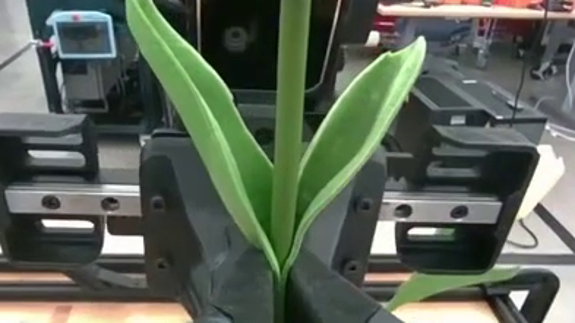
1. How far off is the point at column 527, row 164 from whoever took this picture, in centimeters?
17.0 cm
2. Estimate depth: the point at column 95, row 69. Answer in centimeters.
251.2 cm
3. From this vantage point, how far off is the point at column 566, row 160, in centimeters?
297.8 cm
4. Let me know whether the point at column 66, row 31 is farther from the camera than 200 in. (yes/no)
no
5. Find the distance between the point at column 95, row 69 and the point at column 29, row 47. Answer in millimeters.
2114 mm
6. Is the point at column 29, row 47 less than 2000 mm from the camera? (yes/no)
no
